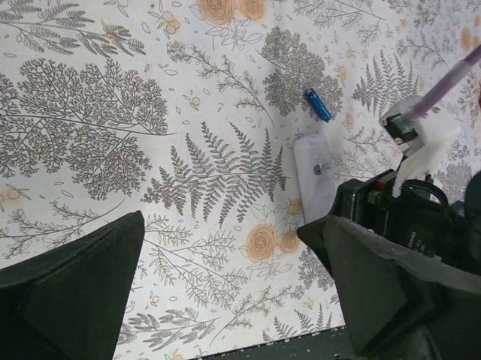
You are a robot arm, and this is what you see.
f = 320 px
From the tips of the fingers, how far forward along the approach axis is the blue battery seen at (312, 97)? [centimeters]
21.9

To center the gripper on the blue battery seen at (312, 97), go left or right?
right

